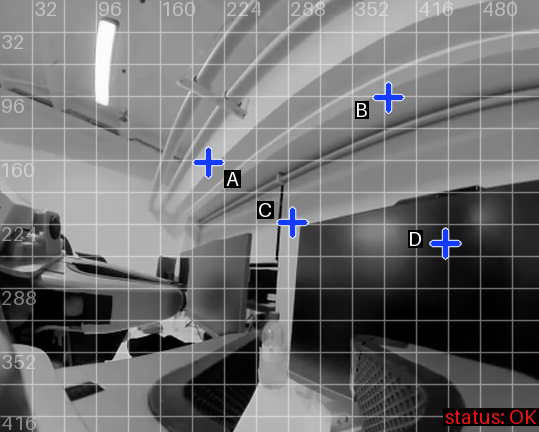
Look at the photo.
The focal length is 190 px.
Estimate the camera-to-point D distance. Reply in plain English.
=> It's 6.7 inches away.
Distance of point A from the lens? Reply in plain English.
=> Close to 75.5 inches.
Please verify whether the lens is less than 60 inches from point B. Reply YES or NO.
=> YES.
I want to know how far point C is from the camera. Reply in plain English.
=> That's 44.7 inches.
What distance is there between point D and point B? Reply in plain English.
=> roughly 29.2 inches
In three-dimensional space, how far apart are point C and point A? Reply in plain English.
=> The distance is about 48.4 inches.
